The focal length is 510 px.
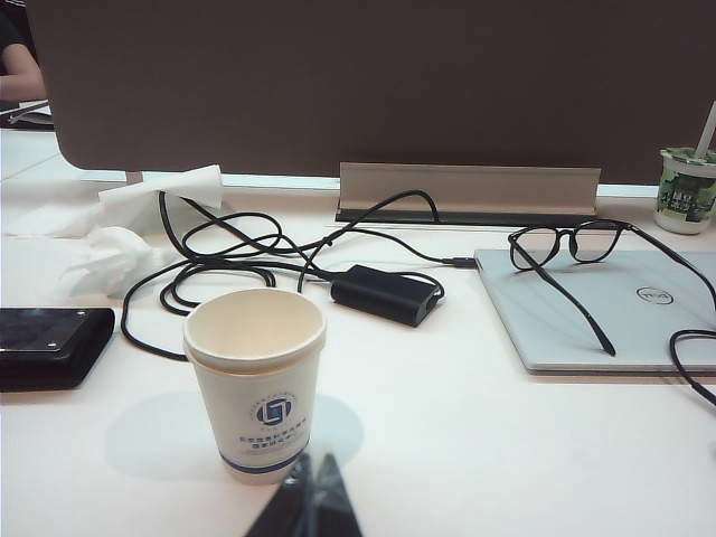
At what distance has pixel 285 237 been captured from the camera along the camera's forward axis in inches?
22.72

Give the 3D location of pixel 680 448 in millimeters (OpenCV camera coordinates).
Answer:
(200, 114, 326)

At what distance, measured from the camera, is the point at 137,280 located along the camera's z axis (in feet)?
1.670

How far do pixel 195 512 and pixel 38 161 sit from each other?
84.2cm

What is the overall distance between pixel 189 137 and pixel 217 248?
0.254 metres

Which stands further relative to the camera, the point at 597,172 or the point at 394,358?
the point at 597,172

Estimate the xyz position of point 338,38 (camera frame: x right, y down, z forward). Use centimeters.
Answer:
(-3.8, -30.5, 67.2)

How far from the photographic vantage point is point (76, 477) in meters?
0.294

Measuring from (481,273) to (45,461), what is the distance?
0.397 metres

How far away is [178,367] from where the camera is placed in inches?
15.24

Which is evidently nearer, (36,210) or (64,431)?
(64,431)

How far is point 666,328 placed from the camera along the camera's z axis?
0.430 m

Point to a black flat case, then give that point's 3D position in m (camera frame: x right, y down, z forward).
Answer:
(50,354), at (-0.220, 0.059, 0.355)

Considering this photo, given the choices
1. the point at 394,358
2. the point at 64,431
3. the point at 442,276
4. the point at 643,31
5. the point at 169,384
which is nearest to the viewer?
the point at 64,431

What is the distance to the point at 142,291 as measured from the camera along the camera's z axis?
0.491m

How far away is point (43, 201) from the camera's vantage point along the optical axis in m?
0.705

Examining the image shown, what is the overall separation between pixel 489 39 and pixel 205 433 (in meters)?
0.595

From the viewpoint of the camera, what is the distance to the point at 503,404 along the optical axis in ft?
1.179
